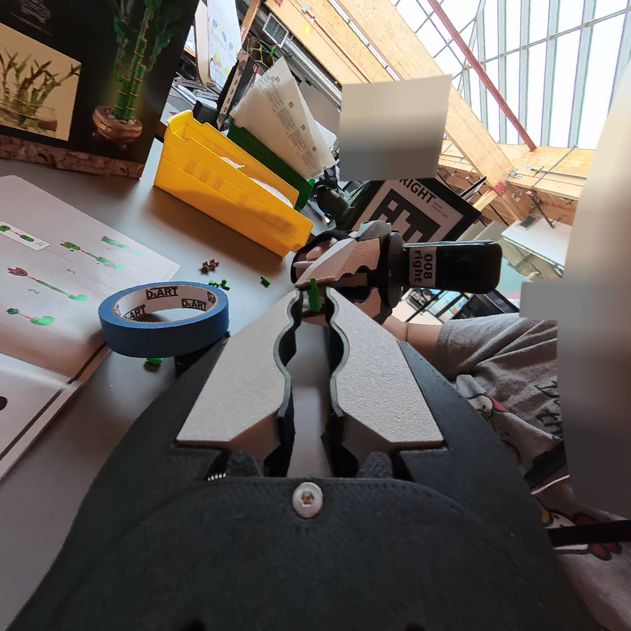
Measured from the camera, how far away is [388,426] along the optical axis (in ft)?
0.220

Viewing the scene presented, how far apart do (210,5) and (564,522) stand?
5.353 feet

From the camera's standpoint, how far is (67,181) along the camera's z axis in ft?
1.044

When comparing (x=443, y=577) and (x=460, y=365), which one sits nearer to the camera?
(x=443, y=577)

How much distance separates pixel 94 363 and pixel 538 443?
412 mm

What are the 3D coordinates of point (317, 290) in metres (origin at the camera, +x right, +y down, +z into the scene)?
(0.001, -0.015, 0.157)

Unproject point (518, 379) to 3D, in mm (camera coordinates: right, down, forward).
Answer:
(249, 78, 324)

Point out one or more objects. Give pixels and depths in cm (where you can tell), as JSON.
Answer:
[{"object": "yellow bin", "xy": [222, 194], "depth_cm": 47.0}, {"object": "open instruction booklet", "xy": [51, 273], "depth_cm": 22.6}, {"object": "blue tape roll", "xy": [164, 317]}, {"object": "grey table", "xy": [191, 225], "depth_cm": 43.1}]

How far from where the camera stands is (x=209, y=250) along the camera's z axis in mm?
413

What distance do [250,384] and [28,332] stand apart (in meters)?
0.204

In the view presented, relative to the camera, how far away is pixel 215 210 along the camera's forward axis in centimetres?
48.9

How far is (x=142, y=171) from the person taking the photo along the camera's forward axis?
1.390 feet

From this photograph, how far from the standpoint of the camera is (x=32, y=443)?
5.90 inches

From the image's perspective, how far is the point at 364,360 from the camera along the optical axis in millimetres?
87

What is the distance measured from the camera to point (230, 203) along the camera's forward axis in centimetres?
48.2

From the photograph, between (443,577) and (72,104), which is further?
(72,104)

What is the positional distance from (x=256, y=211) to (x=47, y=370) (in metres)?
0.403

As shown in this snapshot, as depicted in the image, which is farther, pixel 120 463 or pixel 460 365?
pixel 460 365
